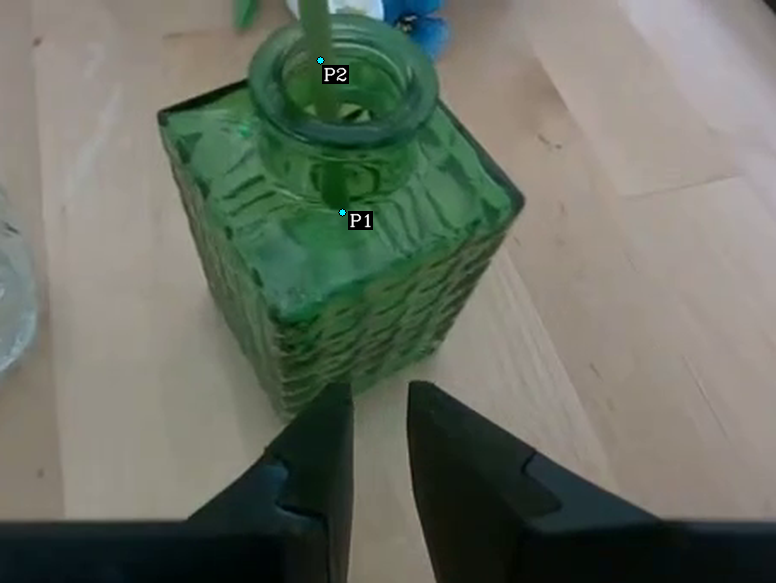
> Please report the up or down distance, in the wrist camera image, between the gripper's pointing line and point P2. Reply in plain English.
I'd say 6.2 cm up.
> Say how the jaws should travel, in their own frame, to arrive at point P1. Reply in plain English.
The fingertips need to go 0.8 cm to the left, 3.8 cm up and 0.1 cm forward.
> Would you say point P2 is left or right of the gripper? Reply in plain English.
For point P2, it's left.
